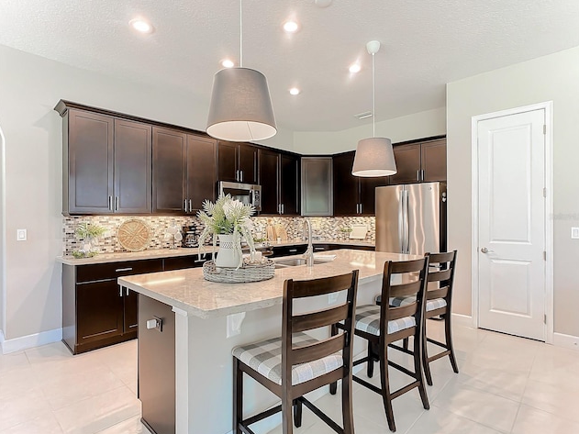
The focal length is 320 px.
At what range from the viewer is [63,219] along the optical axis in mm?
3515

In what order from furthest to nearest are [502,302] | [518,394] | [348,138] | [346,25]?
[348,138] → [502,302] → [346,25] → [518,394]

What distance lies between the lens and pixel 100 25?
9.08ft

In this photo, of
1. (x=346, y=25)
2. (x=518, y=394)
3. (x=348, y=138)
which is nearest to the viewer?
(x=518, y=394)

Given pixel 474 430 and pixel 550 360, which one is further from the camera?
pixel 550 360

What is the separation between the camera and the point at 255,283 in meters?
1.89

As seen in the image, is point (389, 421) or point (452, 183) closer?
point (389, 421)

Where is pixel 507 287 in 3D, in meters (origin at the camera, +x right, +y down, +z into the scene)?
(2.48, 0.80, 3.58)

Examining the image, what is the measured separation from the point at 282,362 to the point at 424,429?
1.18 meters

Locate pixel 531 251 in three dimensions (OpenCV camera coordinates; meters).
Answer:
(2.63, 0.38, 3.42)

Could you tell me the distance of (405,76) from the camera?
378 cm

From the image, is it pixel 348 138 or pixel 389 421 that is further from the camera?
pixel 348 138

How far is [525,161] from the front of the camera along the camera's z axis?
346 centimetres

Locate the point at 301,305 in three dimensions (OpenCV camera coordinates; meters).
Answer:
(0.08, 0.61, 2.18)

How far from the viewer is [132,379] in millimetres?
2596

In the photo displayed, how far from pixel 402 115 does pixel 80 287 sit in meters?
5.09

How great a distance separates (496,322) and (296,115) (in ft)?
13.3

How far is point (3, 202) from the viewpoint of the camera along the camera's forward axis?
3.24 metres

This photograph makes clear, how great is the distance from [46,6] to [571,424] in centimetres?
484

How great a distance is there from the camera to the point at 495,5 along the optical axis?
2.52 metres

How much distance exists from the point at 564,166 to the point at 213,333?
3.74 meters

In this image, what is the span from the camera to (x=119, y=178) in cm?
358

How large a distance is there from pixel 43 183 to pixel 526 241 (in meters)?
5.28
